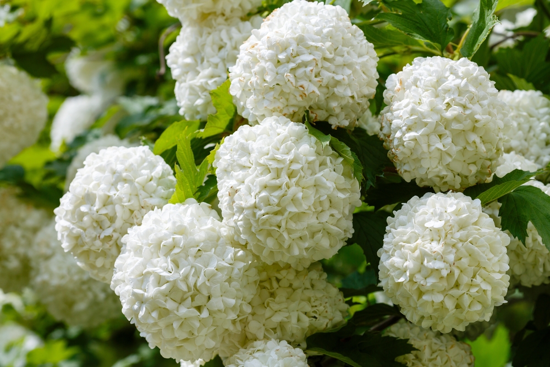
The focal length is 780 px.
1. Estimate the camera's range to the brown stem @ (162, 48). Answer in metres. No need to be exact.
0.48
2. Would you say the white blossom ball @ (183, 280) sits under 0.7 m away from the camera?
yes
